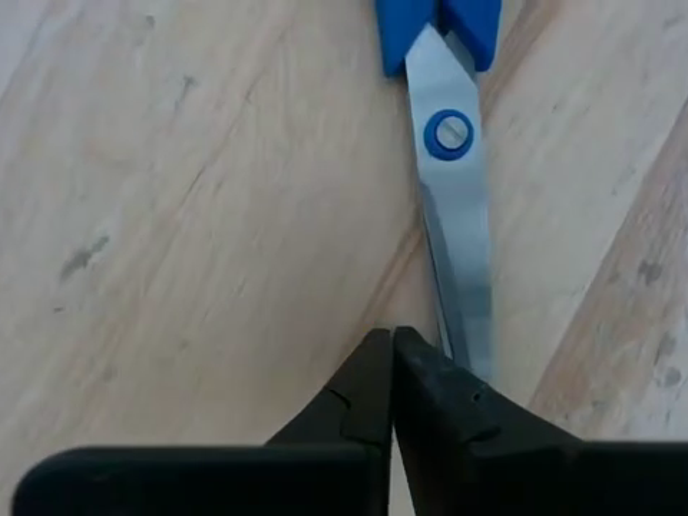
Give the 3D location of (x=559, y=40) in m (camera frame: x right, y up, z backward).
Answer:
(0.047, 0.047, -0.100)

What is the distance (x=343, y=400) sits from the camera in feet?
0.228

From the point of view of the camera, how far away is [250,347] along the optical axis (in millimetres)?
99

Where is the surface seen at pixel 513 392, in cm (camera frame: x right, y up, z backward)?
(3.8, -3.0, -10.4)

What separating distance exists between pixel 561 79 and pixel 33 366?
5.05 inches

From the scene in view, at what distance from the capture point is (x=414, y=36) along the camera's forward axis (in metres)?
0.093

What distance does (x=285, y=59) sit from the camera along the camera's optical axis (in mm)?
96

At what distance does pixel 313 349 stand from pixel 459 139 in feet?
0.175

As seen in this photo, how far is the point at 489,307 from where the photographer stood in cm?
9.7

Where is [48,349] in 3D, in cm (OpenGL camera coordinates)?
(-6.2, -1.9, -9.6)

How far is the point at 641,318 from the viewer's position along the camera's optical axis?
0.105 m

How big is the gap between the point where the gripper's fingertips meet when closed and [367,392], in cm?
3.8

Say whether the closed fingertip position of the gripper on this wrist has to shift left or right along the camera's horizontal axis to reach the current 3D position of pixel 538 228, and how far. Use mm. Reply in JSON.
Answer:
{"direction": "right", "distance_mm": 33}

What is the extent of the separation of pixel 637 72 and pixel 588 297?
51 millimetres

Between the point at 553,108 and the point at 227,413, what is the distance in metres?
0.097

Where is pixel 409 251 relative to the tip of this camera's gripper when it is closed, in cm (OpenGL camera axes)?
(0.4, 2.2, 0.9)

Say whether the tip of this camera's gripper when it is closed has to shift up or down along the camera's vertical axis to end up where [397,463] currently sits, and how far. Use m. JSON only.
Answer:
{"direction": "down", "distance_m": 0.025}

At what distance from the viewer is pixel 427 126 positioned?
9.5cm

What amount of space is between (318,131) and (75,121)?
50 mm

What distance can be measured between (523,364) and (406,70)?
6.9 centimetres

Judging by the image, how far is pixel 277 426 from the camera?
0.101 metres

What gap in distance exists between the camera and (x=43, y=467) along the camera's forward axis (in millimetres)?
35
